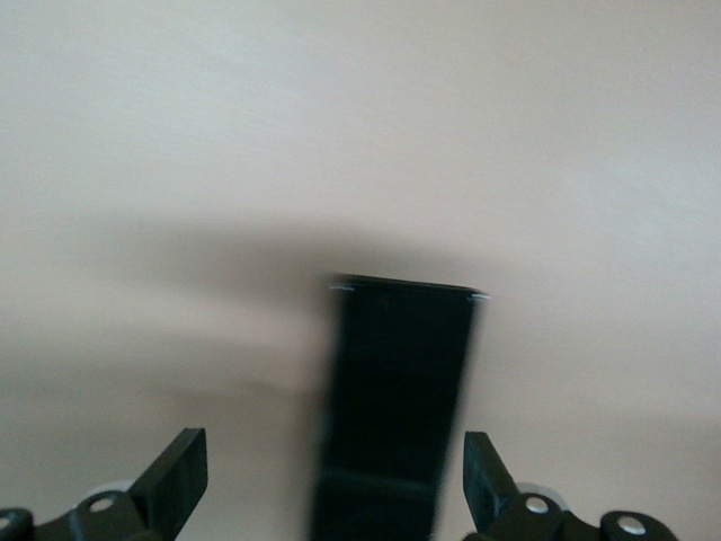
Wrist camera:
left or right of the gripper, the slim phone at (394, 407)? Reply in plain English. Confirmed: right.
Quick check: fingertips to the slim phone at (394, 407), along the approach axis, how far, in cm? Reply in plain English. The slim phone at (394, 407): 3.5 centimetres.
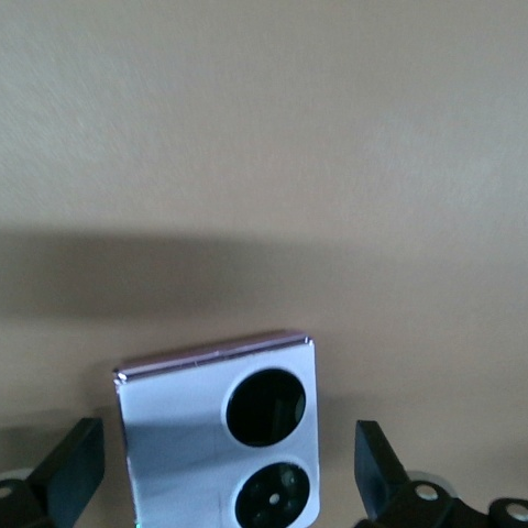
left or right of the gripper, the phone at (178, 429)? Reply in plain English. Confirmed: left.
